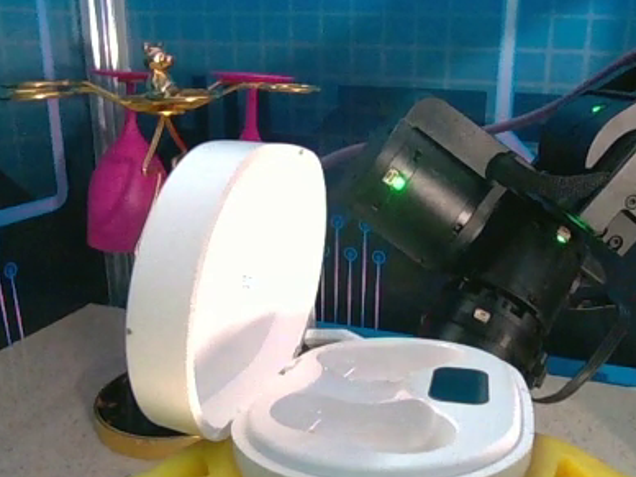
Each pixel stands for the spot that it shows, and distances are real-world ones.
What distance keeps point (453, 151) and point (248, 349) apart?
20.8 centimetres

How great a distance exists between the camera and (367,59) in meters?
0.726

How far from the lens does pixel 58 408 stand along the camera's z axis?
62.9 centimetres

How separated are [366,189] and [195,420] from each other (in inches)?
8.38

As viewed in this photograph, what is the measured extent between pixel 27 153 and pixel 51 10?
17.0 centimetres

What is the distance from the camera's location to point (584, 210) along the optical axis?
267 mm

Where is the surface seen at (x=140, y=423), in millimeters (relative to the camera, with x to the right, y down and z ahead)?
(-153, 160, 563)

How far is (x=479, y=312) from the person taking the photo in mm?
287

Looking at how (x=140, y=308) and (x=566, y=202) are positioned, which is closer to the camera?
(x=140, y=308)

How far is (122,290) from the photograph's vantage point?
0.902 meters

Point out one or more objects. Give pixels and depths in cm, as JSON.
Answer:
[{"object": "white charging case", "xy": [382, 471], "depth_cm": 6.7}]

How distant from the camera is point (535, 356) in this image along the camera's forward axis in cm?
29.4

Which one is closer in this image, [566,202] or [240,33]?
[566,202]

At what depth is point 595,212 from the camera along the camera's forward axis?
0.266m

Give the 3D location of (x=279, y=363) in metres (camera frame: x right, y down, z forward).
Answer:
(-0.006, 0.021, 0.106)

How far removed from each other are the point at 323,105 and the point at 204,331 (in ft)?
2.267

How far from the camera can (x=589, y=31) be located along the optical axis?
0.632 metres

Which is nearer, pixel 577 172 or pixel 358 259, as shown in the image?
pixel 577 172
